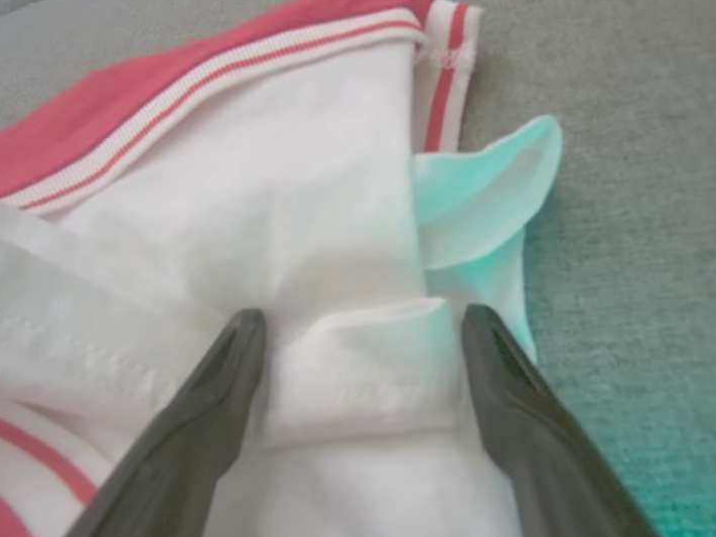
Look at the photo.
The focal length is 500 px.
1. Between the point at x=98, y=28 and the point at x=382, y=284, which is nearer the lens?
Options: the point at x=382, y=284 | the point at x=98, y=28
the point at x=382, y=284
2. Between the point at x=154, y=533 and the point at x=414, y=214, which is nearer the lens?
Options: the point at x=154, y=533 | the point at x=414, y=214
the point at x=154, y=533
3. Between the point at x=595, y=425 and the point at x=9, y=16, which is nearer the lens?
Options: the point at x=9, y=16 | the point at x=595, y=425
the point at x=595, y=425
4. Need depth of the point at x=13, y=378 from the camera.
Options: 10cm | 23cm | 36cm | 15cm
10cm
